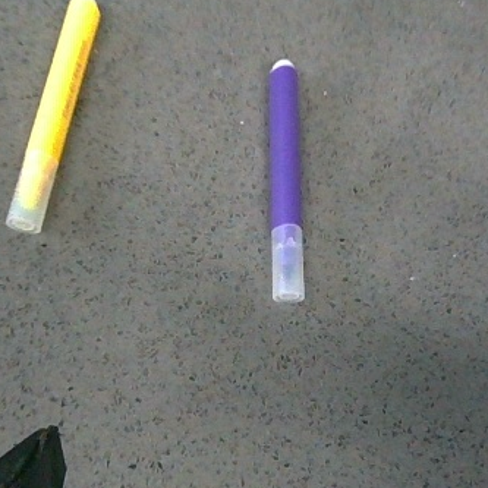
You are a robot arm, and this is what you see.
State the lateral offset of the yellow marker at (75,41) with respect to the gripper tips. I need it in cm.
9.2cm to the left

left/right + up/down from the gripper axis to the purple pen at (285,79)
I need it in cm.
1.5cm to the right, then 3.0cm up

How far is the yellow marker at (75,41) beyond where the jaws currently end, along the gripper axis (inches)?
9.8in

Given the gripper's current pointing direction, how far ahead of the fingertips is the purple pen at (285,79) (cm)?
25.3cm

